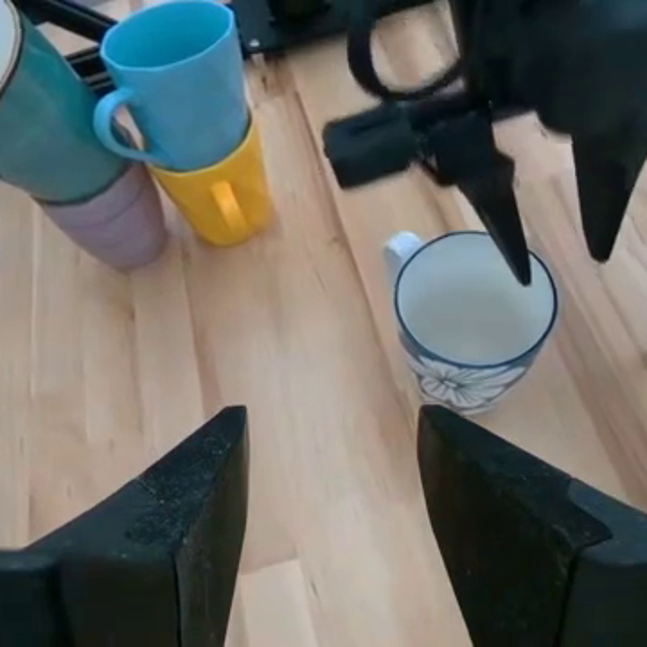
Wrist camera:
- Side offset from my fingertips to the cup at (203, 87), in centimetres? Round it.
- 6 cm left, approximately.
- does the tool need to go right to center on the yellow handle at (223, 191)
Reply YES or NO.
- NO
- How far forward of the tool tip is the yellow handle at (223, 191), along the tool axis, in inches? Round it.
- Looks like 13 in.
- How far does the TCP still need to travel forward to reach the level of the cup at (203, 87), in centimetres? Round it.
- Approximately 30 cm.
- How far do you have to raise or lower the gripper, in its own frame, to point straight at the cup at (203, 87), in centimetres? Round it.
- Move the gripper 7 cm up.
